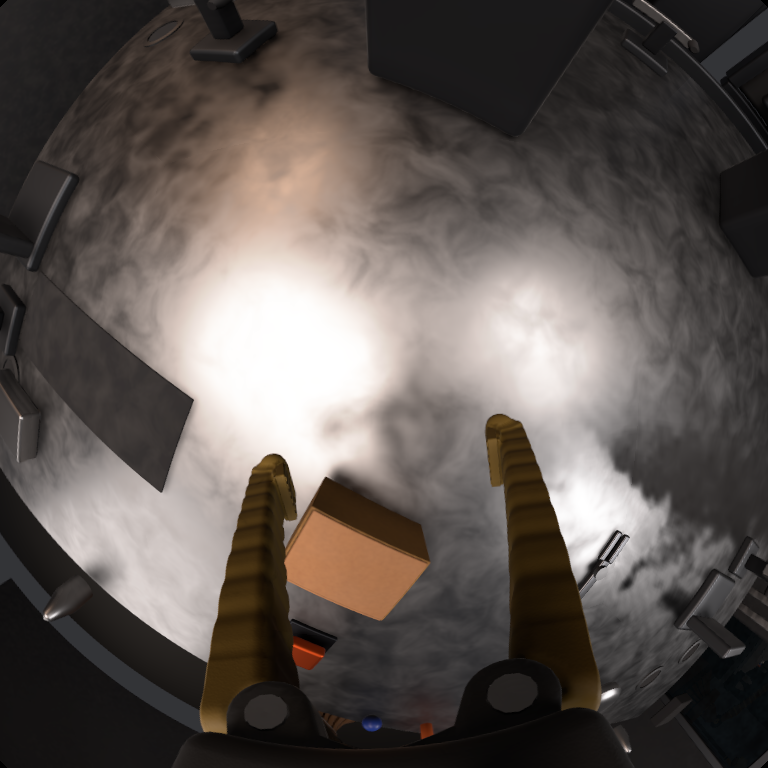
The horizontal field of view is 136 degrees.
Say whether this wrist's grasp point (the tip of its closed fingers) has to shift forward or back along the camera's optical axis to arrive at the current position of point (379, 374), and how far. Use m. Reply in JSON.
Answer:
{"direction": "forward", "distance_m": 0.096}

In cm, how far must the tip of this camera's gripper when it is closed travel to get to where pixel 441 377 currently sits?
12.8

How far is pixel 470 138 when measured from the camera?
30.2 centimetres

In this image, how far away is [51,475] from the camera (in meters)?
0.329

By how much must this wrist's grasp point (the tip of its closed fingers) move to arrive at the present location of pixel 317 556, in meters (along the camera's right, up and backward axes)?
(-0.062, -0.098, -0.030)

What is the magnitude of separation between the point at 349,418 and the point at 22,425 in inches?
21.27

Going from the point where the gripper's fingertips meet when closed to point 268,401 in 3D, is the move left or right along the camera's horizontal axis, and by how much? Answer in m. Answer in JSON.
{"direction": "left", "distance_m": 0.124}

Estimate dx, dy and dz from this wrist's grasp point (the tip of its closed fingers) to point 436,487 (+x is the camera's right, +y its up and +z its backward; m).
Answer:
(0.053, -0.055, -0.106)

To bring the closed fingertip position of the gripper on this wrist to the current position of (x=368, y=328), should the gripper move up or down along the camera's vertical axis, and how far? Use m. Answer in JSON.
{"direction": "up", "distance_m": 0.111}

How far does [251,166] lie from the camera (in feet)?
0.990

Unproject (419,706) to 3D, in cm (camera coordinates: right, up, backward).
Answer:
(6.3, -57.3, -37.0)

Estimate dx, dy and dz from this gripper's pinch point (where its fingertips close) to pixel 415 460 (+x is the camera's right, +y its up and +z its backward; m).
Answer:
(0.030, -0.024, -0.104)

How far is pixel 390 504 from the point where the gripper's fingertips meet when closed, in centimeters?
13.1

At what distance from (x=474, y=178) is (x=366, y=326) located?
8.39 inches

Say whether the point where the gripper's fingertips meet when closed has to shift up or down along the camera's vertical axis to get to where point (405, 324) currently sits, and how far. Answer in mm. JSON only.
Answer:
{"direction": "up", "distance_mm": 115}

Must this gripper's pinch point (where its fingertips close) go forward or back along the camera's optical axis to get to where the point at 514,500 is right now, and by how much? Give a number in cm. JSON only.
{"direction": "back", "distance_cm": 11.4}

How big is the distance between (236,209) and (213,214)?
1.21 inches

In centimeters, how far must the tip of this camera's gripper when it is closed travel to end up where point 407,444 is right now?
10.5

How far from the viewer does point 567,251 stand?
314 mm

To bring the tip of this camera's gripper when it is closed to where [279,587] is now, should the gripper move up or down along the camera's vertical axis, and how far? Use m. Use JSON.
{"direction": "down", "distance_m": 0.019}
